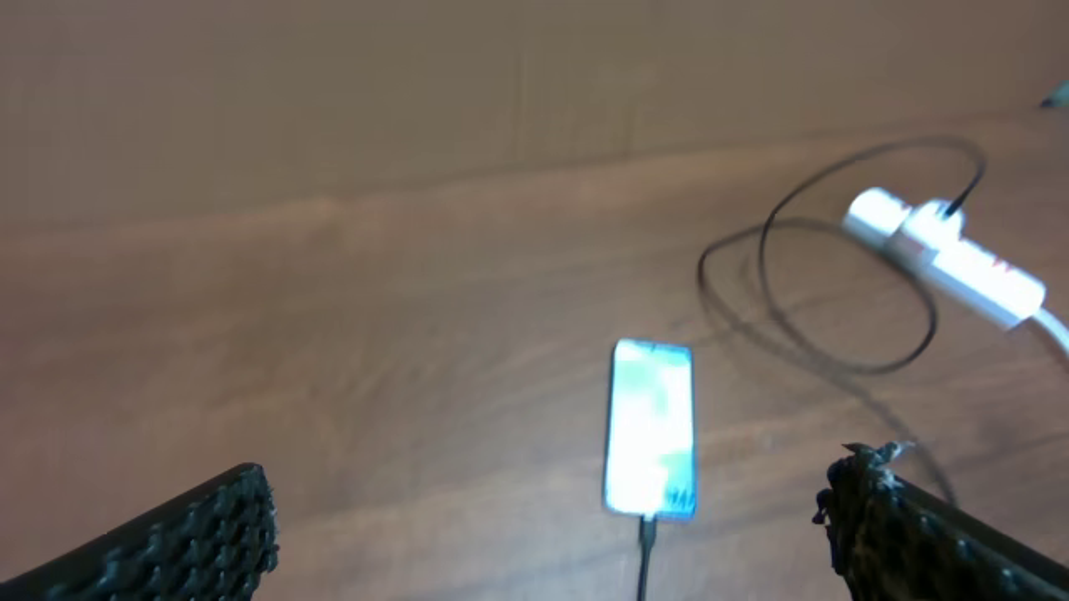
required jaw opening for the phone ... 3.0 inches
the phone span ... 6.4 inches
